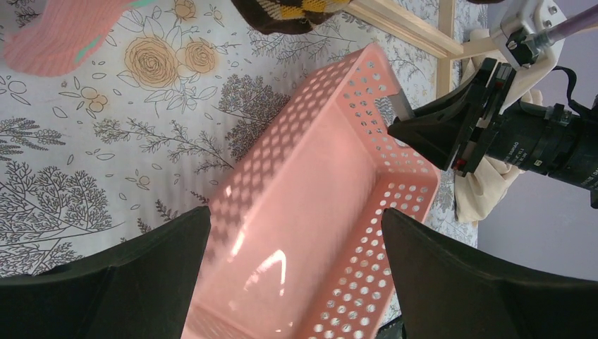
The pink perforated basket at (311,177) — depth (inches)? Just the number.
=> 13.9
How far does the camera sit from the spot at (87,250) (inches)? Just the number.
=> 8.4
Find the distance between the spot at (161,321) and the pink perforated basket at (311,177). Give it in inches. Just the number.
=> 10.5
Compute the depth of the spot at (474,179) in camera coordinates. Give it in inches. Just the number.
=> 23.2
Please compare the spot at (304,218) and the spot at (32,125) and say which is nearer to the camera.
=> spot at (32,125)
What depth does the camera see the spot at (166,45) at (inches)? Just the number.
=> 9.5
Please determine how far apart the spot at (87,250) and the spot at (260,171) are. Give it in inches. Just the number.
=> 5.3
